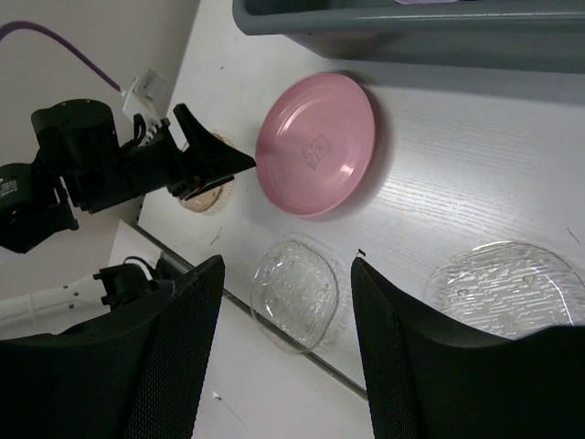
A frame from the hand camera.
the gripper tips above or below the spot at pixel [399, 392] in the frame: above
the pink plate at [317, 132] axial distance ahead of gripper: 33.8 cm
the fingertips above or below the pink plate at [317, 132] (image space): below
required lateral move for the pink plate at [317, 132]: right
